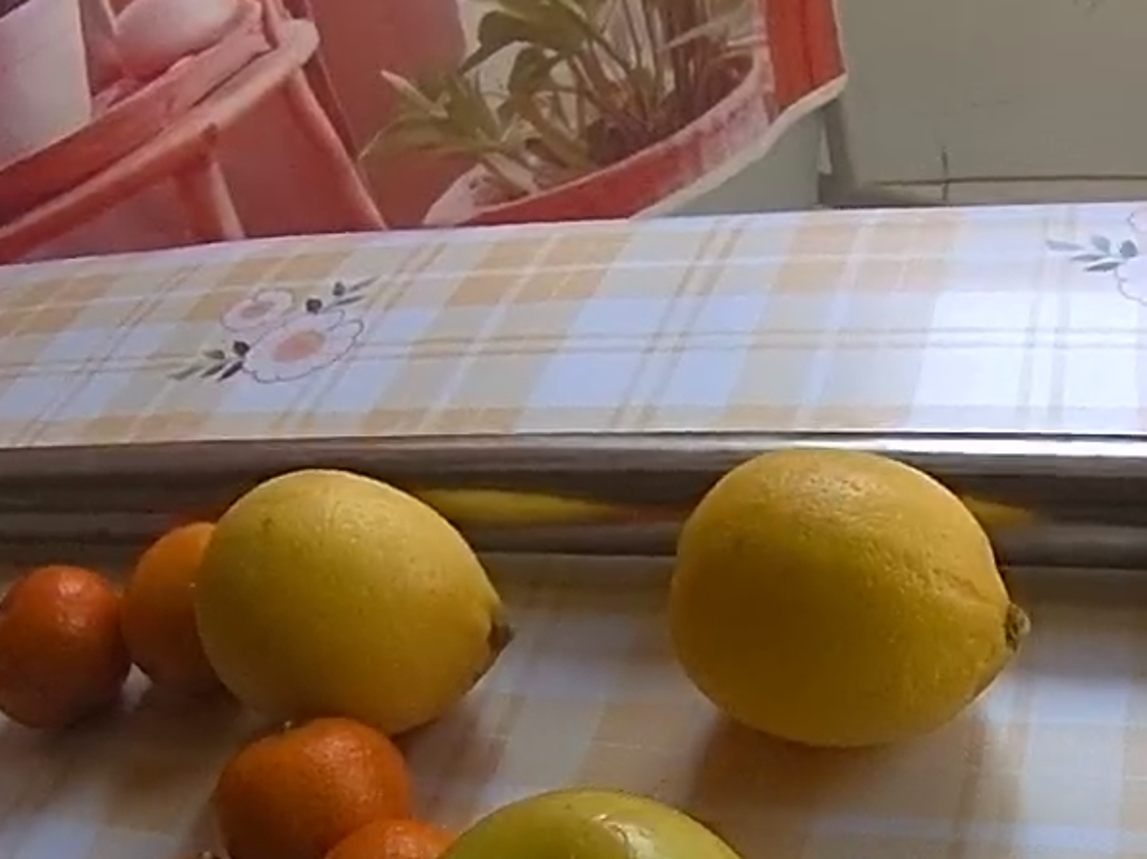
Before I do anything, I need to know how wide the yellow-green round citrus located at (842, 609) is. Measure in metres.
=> Approximately 0.061 metres
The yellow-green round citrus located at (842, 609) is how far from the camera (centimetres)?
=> Approximately 24.4 centimetres
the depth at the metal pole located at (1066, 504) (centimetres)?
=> Approximately 27.9 centimetres
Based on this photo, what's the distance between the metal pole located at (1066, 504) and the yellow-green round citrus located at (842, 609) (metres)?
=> Approximately 0.066 metres
